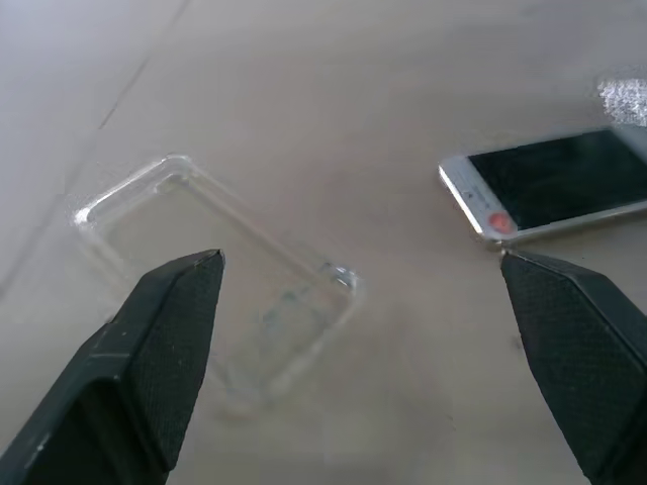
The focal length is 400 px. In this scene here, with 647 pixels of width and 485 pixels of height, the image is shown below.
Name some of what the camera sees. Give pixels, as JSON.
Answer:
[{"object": "case", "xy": [265, 288]}]

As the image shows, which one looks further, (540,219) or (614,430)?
(540,219)

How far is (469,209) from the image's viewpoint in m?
0.175

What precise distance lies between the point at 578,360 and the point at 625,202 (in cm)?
14.5

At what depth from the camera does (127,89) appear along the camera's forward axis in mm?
240

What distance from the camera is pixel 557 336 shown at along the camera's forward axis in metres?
0.076

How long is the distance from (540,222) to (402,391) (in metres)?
0.098

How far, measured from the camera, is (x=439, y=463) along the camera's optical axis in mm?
105

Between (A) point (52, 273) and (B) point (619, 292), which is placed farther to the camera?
(A) point (52, 273)

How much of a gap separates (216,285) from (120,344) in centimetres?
3.7

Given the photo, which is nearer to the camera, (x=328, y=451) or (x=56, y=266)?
(x=328, y=451)

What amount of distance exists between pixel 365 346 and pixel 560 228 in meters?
0.101

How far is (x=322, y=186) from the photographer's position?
19.0cm

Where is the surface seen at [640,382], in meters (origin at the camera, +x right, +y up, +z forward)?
(0.046, -0.020, 0.057)

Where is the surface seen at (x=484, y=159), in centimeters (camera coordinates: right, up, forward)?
(7.9, 4.1, 19.3)

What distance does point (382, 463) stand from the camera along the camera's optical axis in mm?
112

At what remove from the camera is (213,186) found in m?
0.191

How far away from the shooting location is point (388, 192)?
18.7 centimetres
